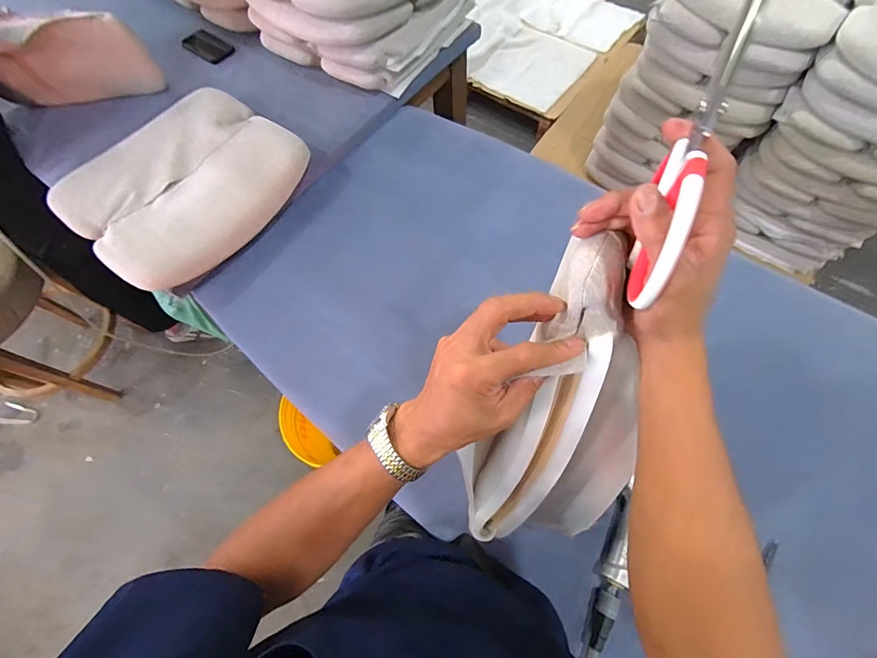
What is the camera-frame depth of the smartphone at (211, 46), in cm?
111.8
